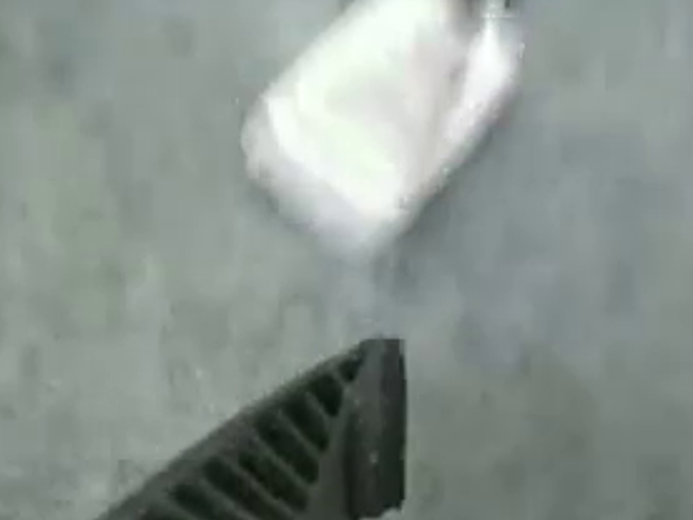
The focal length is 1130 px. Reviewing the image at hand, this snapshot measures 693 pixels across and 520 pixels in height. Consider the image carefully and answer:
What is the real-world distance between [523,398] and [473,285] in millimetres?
24

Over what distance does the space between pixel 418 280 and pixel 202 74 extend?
59 millimetres

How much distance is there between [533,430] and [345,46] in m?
0.085

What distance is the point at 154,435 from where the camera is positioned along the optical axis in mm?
200

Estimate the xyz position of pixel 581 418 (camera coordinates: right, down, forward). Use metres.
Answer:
(0.046, 0.031, 0.222)

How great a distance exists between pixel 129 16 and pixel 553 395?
0.112 meters

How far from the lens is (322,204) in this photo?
8.58 inches

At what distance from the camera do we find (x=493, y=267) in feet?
0.750

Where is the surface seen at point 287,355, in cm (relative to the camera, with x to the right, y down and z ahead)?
(-1.0, 1.7, 21.1)

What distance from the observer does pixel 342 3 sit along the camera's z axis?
0.242m

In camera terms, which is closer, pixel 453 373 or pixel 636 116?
pixel 453 373

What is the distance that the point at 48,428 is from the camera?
19.6cm

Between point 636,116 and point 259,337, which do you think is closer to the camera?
point 259,337

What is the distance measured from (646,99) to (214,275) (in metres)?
0.111

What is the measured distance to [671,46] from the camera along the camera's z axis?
0.868 ft

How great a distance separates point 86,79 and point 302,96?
4.0 centimetres

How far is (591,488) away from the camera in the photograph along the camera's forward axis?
217mm

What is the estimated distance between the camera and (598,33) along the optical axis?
260 millimetres

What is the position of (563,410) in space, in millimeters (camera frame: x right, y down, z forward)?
(43, 30, 221)

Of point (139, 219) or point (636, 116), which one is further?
point (636, 116)

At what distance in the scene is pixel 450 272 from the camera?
226 mm
